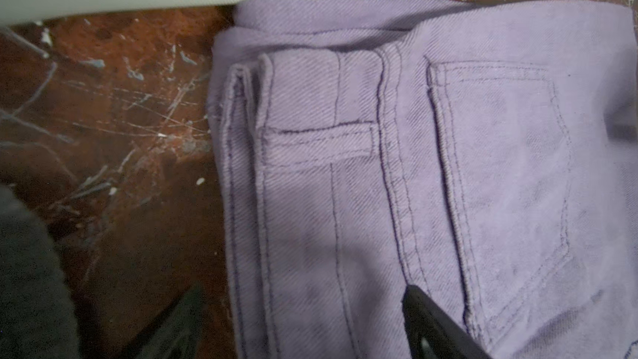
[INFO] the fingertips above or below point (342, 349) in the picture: above
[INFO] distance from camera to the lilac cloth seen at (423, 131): 119 millimeters
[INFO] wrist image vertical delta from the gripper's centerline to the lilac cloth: 45 millimeters up
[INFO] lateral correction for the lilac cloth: 59 millimeters to the right
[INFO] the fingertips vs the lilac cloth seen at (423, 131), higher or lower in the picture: lower
